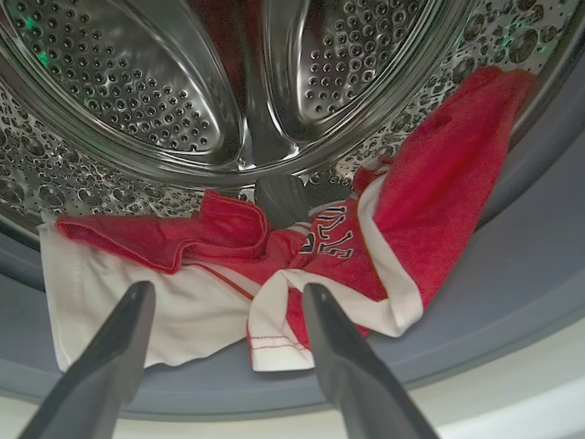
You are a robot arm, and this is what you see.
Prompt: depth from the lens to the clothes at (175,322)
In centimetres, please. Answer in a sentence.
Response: I'd estimate 19.4 centimeters.

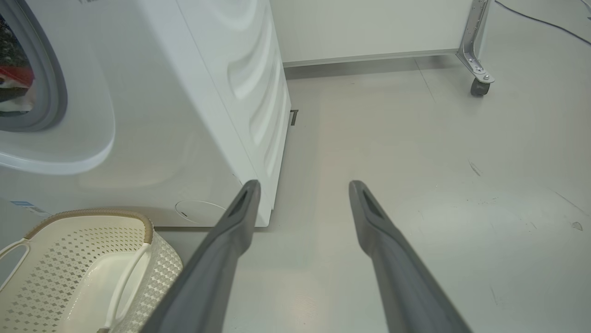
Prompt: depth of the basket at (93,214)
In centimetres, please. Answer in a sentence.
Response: I'd estimate 40.8 centimeters.

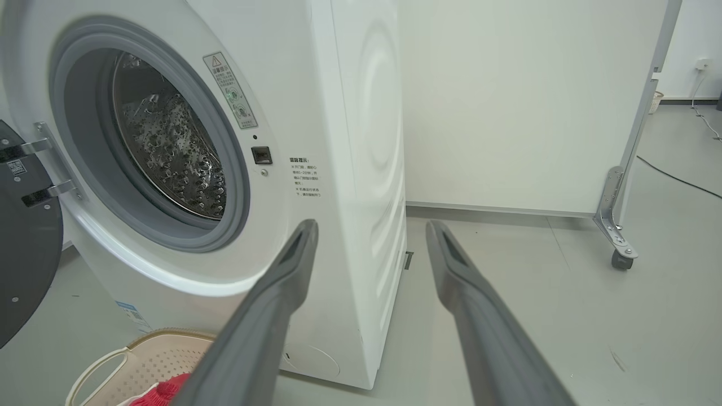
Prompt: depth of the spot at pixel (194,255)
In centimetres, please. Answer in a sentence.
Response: I'd estimate 44.9 centimeters.

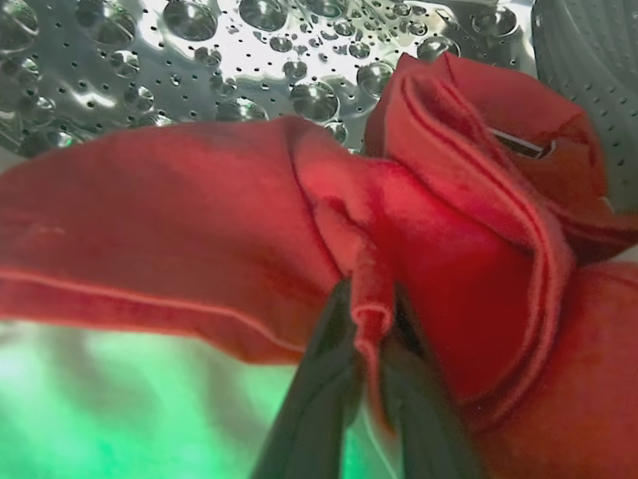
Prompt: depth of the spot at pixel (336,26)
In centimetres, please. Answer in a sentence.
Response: I'd estimate 27.0 centimeters.

